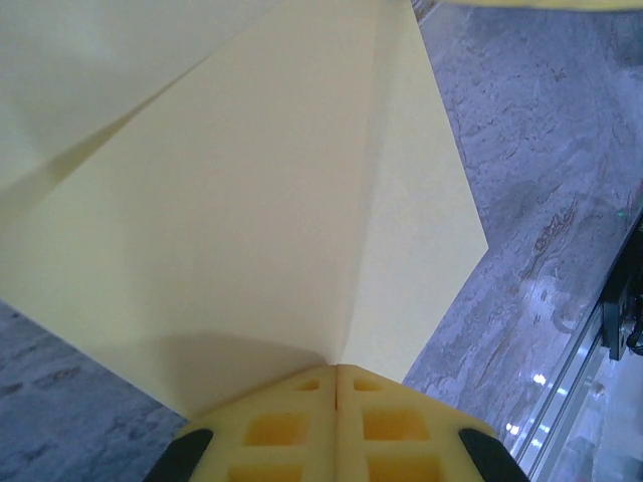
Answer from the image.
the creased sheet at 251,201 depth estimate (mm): 73
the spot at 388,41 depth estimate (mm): 91
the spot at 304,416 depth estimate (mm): 69
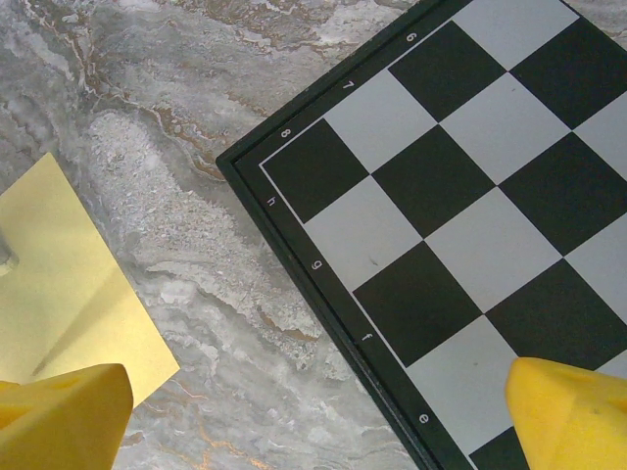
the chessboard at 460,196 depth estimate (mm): 171
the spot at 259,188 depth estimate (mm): 192
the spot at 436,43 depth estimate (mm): 188
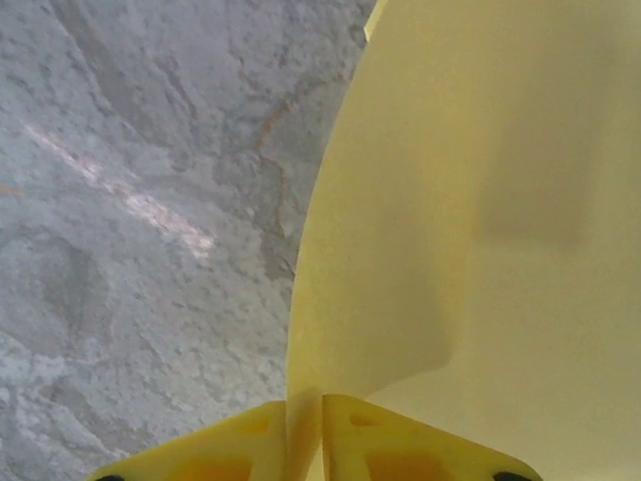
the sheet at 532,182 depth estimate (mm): 93
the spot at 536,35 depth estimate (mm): 86
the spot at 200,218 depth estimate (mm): 98
